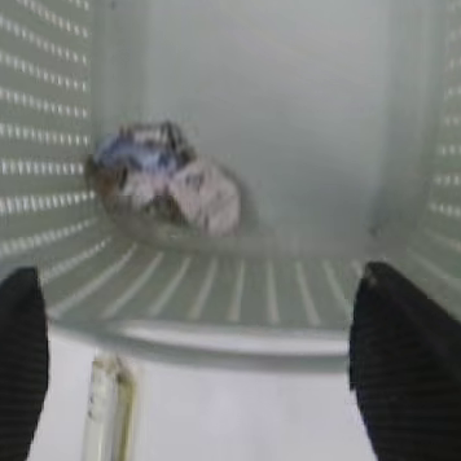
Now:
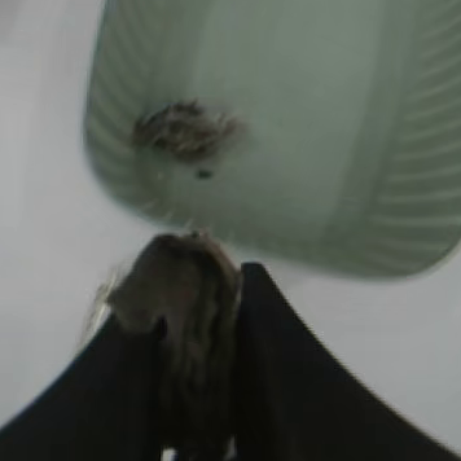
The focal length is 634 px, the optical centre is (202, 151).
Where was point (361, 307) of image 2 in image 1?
hidden
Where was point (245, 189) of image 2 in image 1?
[249, 207]
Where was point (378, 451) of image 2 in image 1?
on the gripper
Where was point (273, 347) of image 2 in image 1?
on the gripper
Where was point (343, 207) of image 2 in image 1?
[384, 203]
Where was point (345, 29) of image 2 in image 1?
out of view
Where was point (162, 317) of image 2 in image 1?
on the gripper
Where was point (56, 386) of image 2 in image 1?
on the gripper
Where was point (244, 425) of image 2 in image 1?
on the gripper
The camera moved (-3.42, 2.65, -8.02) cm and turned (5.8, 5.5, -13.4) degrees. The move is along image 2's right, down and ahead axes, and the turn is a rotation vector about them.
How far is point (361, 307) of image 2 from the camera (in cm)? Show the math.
Same point in image 1: hidden, so can't triangulate
Estimated depth: about 30.5 cm
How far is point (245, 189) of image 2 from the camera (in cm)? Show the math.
Same point in image 1: (249, 207)
Lens distortion: small
Corrected for the turn = (249, 207) rotated by (-5.8, -5.5, 13.4) degrees = (167, 274)
Parallax in y = 274 - 189 = 85 px
Pixels from centre = 274 - 151 = 123 px
Depth = (focal length * move down - pixels from centre * move ahead) / parallax = (634 * 2.65 - 123 * (-8.02)) / 85 = (1680.1 - (-986.46)) / 85 = 2666.56 / 85 = 31.4 cm
